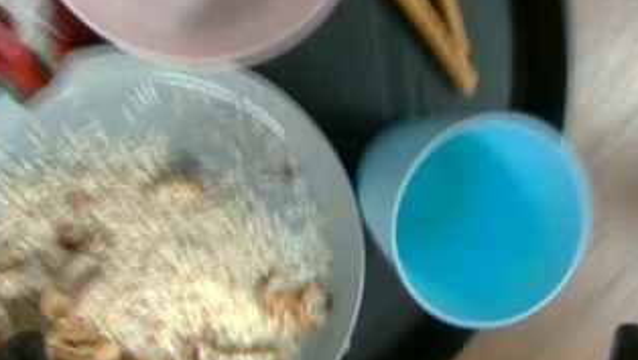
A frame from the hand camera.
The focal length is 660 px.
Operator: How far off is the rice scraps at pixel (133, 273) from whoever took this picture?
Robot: It's roughly 27.7 cm from the lens.
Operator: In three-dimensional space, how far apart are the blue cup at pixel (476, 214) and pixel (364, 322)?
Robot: They're about 7.6 cm apart.
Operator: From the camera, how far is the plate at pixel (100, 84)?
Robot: That's 25.8 cm.
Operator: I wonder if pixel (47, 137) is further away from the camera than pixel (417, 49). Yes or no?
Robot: no
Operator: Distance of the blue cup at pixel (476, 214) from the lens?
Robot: The camera is 29.9 cm from the blue cup at pixel (476, 214).
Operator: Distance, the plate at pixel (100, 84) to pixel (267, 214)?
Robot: About 9.0 cm, straight-line.
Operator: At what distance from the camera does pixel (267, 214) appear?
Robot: Estimated at 29.6 cm.
